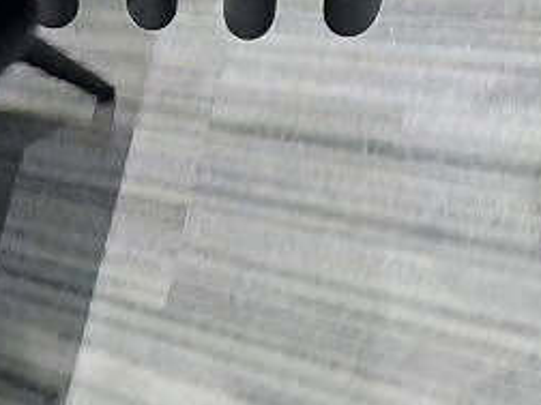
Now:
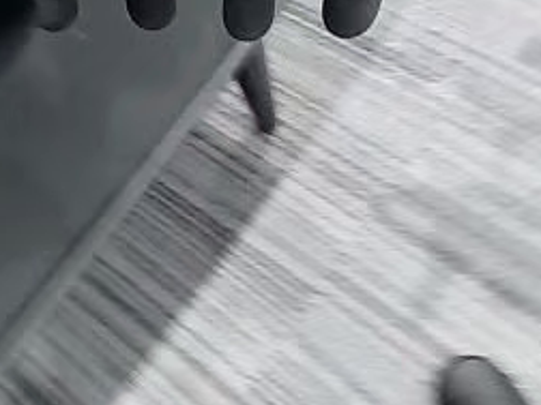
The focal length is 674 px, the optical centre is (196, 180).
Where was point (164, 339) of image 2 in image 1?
[94, 295]
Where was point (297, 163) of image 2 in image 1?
[140, 113]
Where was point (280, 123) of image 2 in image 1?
[114, 88]
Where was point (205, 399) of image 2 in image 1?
[138, 326]
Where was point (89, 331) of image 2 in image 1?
[38, 314]
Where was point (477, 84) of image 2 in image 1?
out of view
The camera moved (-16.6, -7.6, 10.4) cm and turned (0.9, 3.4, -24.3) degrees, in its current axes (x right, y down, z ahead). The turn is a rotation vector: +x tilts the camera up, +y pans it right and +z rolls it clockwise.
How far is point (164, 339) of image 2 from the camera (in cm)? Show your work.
Match in image 1: (94, 295)
Lens distortion: small
Corrected for the turn = (94, 295) rotated by (-0.9, -3.4, 24.3) degrees = (12, 246)
Disparity in x = 12 - 164 = -152 px
Pixels from centre = 12 - 196 = -184 px
Depth = (focal length * move right - pixels from centre * move ahead) / disparity = (674 * (-16.6) - (-184) * 10.4) / (-152) = (-11188.4 - (-1913.6)) / (-152) = -9274.8 / (-152) = 61.0 cm
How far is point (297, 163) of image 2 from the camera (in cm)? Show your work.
Match in image 1: (140, 113)
Lens distortion: small
Corrected for the turn = (140, 113) rotated by (-0.9, -3.4, 24.3) degrees = (131, 98)
Disparity in x = 131 - 297 = -166 px
Pixels from centre = 131 - 196 = -65 px
Depth = (focal length * move right - pixels from centre * move ahead) / disparity = (674 * (-16.6) - (-65) * 10.4) / (-166) = (-11188.4 - (-676)) / (-166) = -10512.4 / (-166) = 63.3 cm
